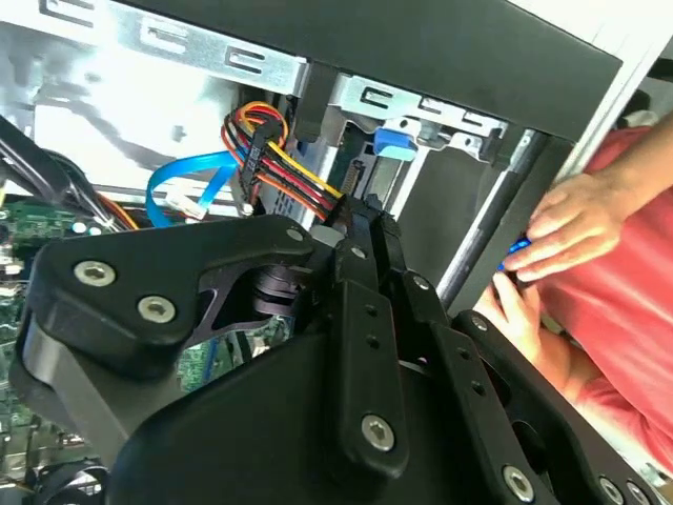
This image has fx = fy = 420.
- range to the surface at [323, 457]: 0.06 meters
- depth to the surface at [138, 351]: 0.06 meters
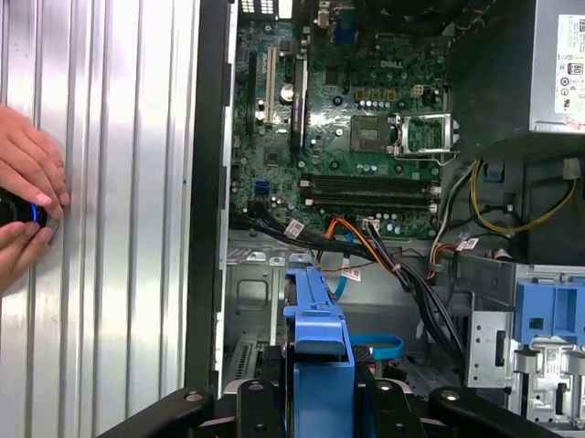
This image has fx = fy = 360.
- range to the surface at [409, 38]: 0.42 meters
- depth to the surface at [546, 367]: 0.28 meters
